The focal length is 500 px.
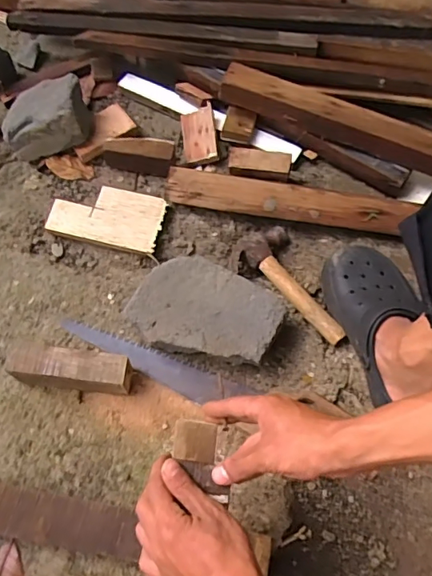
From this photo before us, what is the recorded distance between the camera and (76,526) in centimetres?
58.1

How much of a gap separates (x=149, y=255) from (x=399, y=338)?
0.391 metres

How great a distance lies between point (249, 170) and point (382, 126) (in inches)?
8.40

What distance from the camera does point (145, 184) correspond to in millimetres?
840

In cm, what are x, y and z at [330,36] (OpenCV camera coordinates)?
(19.1, -41.8, 85.1)

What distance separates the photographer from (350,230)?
805 millimetres

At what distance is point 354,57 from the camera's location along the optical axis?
854 millimetres

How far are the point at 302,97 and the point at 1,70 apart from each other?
52.0 centimetres

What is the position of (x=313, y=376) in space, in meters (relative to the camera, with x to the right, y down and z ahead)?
(0.138, 0.126, 0.710)

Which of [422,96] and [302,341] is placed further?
[422,96]

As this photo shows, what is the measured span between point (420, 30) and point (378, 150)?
226 millimetres

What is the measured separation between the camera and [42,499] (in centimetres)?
59.3

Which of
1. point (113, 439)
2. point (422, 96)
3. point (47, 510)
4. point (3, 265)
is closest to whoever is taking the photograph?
point (47, 510)

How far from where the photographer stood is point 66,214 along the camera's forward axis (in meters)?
0.797

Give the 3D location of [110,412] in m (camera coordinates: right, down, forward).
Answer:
(-0.146, 0.171, 0.681)

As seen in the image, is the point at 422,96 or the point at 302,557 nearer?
the point at 302,557

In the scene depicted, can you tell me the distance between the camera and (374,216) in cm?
77.8

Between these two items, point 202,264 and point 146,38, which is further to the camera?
point 146,38

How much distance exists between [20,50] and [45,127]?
25.9 cm

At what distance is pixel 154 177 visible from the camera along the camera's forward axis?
83.9 cm

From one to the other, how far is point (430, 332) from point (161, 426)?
0.362 m

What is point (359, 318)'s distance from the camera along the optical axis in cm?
67.6

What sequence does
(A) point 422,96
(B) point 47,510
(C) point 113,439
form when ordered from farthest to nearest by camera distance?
1. (A) point 422,96
2. (C) point 113,439
3. (B) point 47,510
